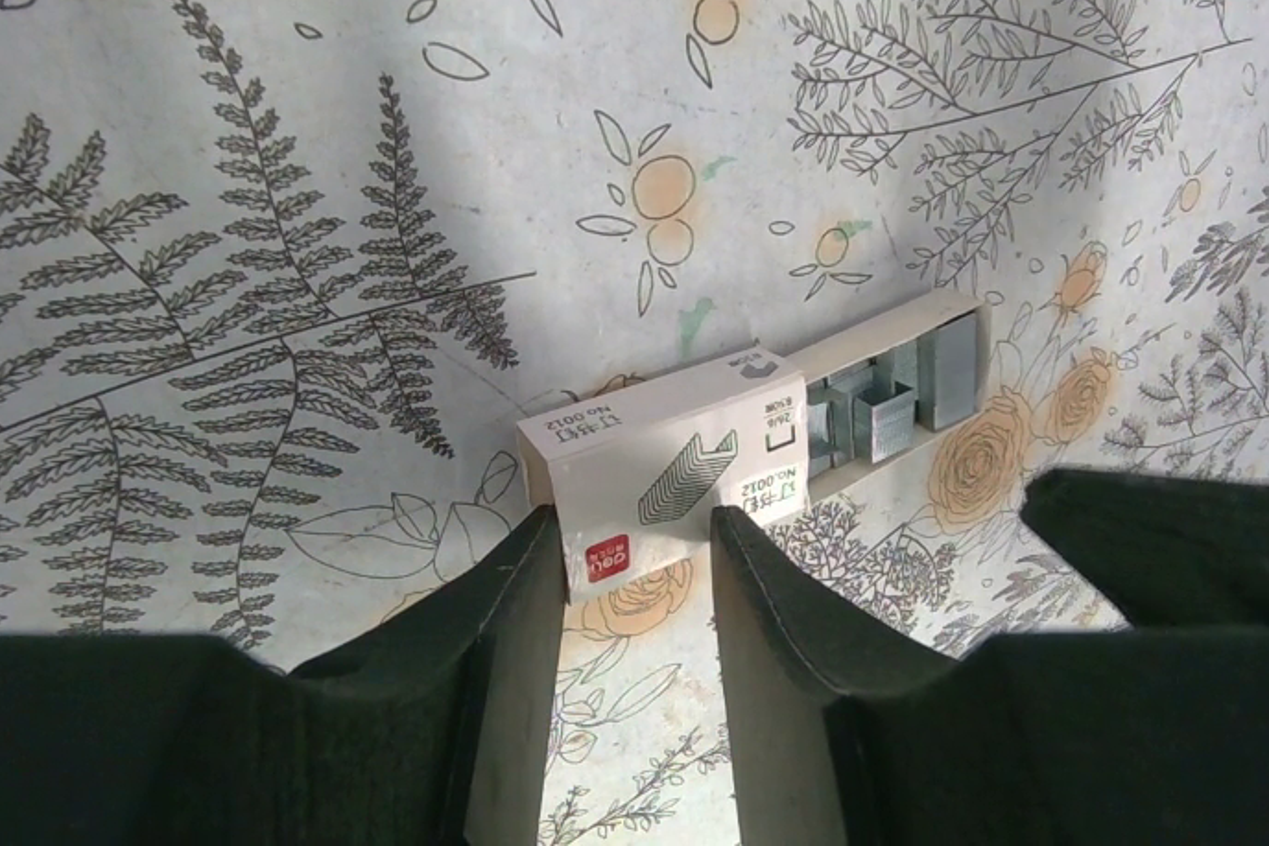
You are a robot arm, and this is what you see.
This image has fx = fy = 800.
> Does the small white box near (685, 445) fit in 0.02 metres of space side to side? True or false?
false
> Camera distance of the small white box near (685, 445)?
142 millimetres
